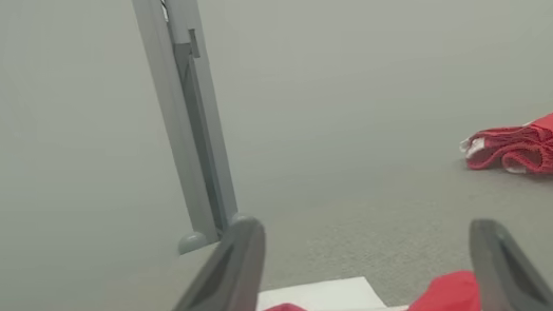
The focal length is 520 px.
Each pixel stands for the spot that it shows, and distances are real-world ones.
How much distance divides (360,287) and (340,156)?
488 millimetres

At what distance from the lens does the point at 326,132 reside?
2.574ft

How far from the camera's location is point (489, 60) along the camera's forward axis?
87.0 centimetres

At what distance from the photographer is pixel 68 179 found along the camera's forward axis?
65.3cm

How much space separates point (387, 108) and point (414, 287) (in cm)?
52.9

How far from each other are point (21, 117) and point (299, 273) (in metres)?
0.403

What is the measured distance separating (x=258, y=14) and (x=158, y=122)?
18.6cm

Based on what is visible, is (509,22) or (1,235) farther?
(509,22)

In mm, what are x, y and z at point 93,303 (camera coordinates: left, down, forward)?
(130, 107, 392)

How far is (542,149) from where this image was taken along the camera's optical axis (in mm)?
425

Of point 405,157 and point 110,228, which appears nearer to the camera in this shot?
point 110,228

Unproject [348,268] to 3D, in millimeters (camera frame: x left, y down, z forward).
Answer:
(-49, 79, 356)

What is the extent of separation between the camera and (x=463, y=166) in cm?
51.1

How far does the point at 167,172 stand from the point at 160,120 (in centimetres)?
6.7

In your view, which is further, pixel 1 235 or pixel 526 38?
pixel 526 38

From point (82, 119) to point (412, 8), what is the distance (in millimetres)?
478

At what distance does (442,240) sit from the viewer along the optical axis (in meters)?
0.364

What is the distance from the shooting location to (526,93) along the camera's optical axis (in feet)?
3.057

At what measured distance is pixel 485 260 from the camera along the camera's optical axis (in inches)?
3.41

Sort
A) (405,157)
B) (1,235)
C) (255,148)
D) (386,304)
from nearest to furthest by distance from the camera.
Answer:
(386,304) → (1,235) → (255,148) → (405,157)

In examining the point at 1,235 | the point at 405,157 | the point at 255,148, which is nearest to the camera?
the point at 1,235

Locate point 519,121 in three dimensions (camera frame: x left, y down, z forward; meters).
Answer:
(-0.462, -0.068, 0.941)

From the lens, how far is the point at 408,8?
77.8 cm
